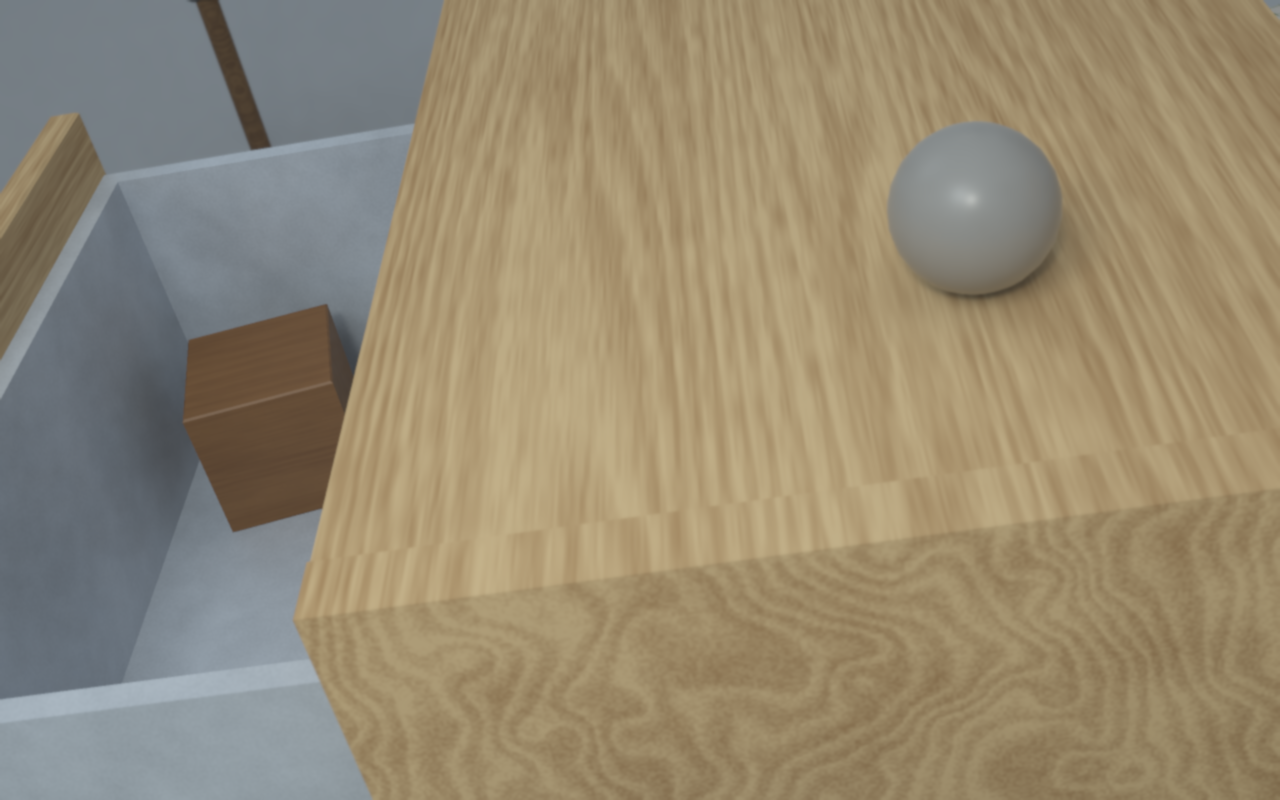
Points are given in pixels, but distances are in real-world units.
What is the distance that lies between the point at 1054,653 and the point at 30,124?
2.861m

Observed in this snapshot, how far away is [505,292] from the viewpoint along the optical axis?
399 millimetres

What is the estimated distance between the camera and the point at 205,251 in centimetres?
62.4

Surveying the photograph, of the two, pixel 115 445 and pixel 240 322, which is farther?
pixel 240 322

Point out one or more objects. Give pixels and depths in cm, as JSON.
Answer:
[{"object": "ball", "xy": [974, 207], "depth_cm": 33.4}]

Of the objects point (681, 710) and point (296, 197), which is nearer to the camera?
point (681, 710)

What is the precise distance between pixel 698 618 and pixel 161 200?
380mm

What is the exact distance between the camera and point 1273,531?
29.9 centimetres

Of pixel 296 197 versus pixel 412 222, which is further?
pixel 296 197

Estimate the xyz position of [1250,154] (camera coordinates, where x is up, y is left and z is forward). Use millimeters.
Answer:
(63, -156, 388)

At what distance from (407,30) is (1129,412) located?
271.1 centimetres

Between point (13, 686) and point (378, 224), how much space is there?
23.2 cm

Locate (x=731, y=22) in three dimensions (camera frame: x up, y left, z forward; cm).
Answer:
(12.6, -3.0, 50.7)

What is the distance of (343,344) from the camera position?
65.2cm

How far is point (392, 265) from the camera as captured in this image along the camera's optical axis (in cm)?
42.0

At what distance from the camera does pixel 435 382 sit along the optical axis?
372 millimetres

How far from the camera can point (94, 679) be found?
1.725 ft

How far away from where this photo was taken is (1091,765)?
0.342 metres
